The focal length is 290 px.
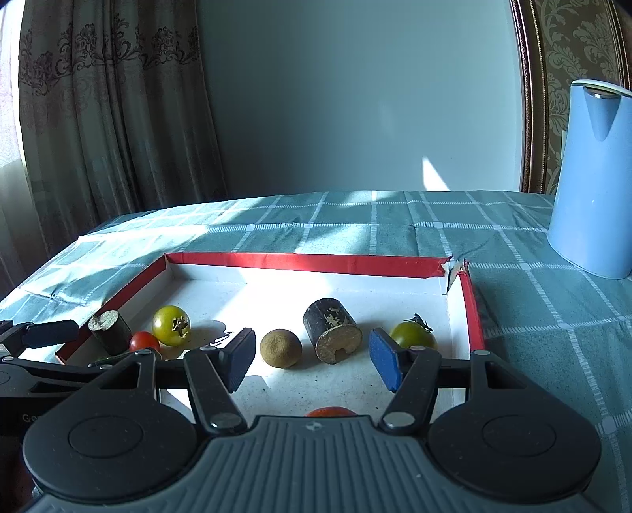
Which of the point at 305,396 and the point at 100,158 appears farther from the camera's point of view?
the point at 100,158

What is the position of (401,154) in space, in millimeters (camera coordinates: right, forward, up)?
(301, 923, 365)

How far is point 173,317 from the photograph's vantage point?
0.219 metres

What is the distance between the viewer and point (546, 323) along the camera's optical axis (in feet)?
0.630

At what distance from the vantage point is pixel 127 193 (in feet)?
2.861

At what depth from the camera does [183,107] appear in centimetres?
103.6

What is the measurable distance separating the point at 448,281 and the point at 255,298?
7.01 inches

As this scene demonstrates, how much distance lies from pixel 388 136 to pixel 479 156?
12.31 inches

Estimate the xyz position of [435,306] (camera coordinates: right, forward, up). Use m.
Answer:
(0.104, 0.233, -0.037)

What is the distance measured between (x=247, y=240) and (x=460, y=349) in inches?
12.26

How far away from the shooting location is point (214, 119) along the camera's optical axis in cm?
116.3

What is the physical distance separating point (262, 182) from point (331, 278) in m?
1.042

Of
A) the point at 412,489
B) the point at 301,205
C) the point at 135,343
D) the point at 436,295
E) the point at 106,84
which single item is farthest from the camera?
the point at 106,84

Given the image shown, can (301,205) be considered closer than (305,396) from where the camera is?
No

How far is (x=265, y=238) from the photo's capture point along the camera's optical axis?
401 mm

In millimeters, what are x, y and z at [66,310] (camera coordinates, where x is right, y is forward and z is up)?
(-333, 294, -65)

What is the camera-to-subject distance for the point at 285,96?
0.990 metres

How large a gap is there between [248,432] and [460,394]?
0.140 m

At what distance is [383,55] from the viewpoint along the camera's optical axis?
773 millimetres

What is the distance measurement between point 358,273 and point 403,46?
2.883ft

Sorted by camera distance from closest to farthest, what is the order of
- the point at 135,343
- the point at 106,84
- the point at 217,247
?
the point at 135,343 → the point at 217,247 → the point at 106,84

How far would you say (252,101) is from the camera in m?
1.052

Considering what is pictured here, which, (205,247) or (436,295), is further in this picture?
(205,247)
